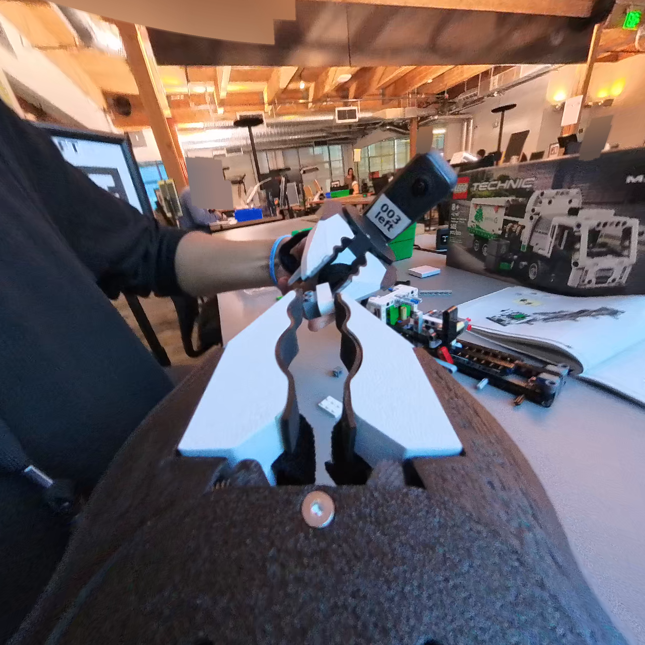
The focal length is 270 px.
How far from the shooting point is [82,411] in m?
0.19

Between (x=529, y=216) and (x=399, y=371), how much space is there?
49.5 centimetres

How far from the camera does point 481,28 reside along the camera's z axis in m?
4.07

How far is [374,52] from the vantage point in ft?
12.18

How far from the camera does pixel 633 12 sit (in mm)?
4231

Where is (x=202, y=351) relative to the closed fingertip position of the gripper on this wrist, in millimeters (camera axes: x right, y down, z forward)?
(-561, 151, 1117)

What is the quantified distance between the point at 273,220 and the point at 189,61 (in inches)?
82.51

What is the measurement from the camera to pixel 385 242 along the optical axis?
0.932 feet

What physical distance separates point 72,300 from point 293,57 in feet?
14.96

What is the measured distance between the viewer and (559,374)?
0.769 ft

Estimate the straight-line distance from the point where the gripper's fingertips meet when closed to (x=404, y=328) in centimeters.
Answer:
22.9

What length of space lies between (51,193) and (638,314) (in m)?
0.63

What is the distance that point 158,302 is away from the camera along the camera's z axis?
124.02 inches

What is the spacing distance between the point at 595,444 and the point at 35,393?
38.4 cm

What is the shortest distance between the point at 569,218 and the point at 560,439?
0.34 meters

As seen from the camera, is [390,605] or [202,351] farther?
[202,351]

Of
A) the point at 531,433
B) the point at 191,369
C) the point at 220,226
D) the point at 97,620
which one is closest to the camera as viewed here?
the point at 97,620

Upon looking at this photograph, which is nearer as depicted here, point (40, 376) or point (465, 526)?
point (465, 526)

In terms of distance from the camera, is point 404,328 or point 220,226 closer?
point 404,328

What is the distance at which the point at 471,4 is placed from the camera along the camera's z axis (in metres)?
3.77

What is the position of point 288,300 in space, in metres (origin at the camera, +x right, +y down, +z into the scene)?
(-0.015, -0.010, 0.122)

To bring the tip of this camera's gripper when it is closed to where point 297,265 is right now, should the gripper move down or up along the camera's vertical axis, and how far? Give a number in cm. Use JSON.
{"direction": "up", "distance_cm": 4.7}

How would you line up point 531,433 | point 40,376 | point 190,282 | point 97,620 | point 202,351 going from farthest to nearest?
point 202,351 → point 190,282 → point 531,433 → point 40,376 → point 97,620

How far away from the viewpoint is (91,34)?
8.826 ft

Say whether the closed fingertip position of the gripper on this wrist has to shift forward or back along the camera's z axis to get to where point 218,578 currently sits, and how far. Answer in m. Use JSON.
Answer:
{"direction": "back", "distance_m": 0.111}

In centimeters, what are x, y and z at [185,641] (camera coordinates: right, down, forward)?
(-1.8, 4.3, 3.6)

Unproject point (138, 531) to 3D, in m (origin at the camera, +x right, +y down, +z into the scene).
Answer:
(-0.032, 0.036, 0.047)
